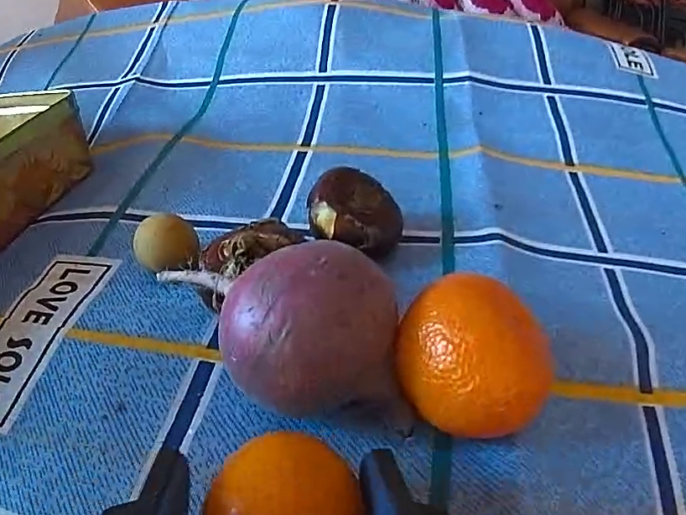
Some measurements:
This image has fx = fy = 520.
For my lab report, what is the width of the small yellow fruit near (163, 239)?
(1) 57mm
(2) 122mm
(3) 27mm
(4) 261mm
3
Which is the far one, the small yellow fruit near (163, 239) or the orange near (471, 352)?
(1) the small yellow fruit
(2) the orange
1
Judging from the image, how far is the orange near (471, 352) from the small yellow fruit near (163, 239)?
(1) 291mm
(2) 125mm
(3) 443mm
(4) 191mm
2
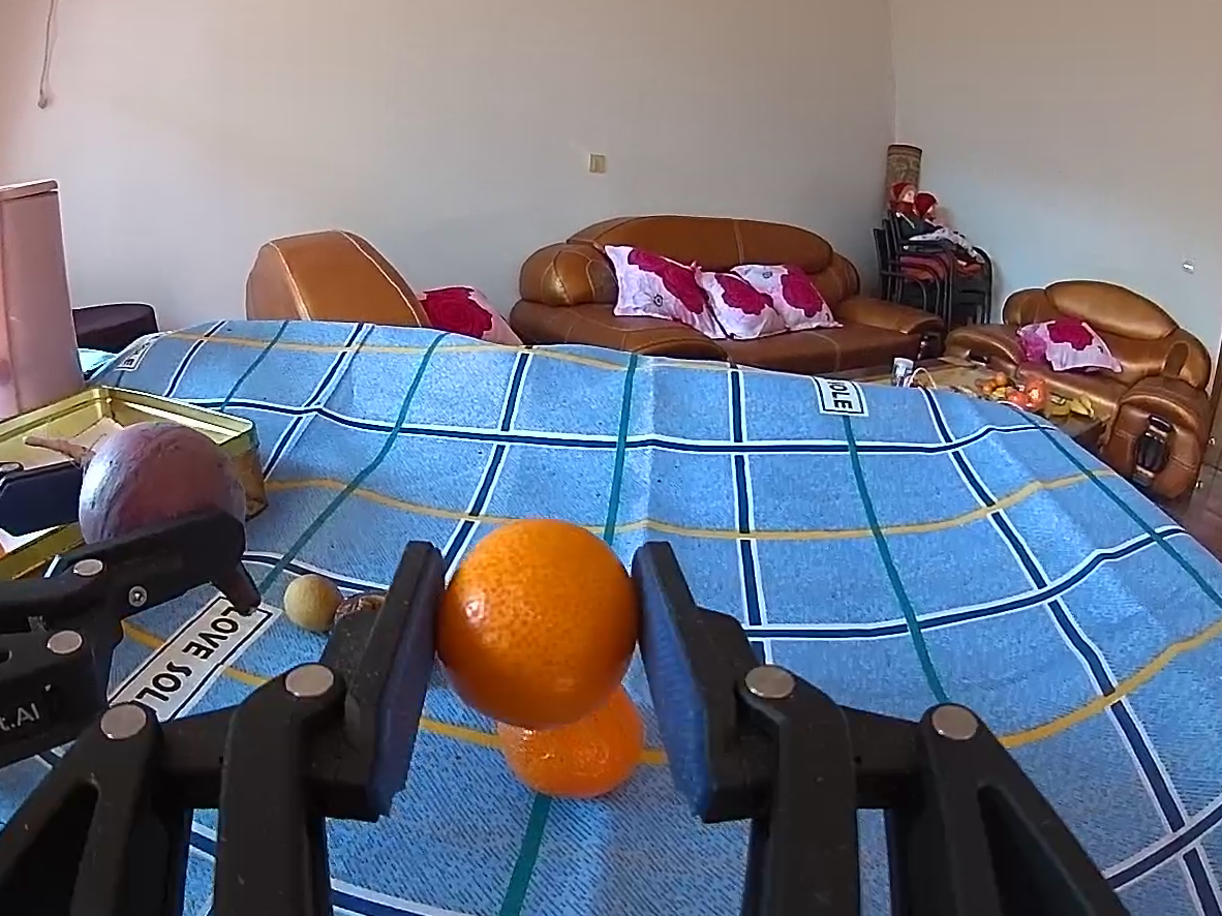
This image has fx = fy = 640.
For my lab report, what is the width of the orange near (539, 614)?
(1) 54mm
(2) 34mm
2
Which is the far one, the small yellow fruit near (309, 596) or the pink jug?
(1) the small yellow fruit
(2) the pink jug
2
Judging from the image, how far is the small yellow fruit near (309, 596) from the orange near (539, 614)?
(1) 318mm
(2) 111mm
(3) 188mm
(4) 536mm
3
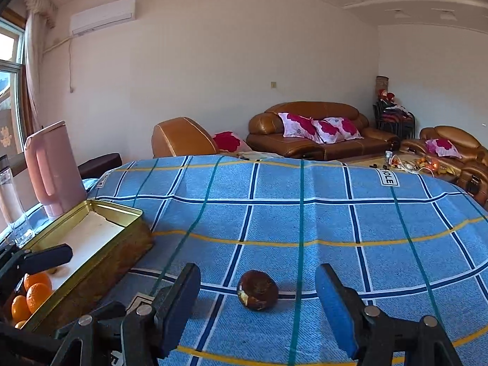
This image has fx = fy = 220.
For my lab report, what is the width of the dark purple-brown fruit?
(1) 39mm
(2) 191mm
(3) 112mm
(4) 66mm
1
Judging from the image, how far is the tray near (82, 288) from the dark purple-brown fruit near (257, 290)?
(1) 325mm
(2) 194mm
2
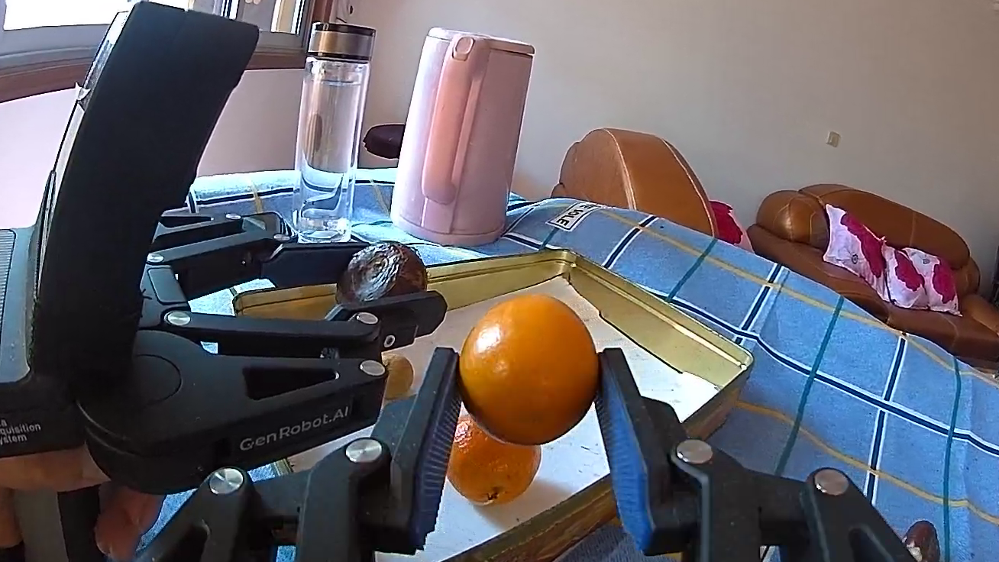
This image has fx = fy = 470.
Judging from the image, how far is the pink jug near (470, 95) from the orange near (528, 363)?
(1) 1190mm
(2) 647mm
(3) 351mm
3
